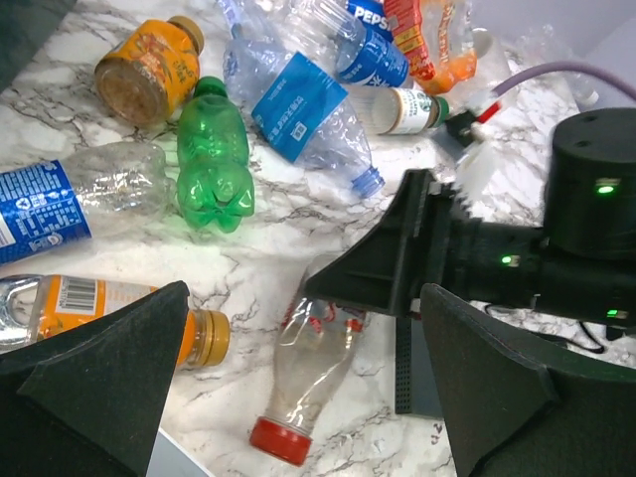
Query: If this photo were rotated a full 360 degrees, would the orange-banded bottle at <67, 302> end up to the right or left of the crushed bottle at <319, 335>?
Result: left
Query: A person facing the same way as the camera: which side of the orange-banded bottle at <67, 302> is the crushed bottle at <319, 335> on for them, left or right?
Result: right
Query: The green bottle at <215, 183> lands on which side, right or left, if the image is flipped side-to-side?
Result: right
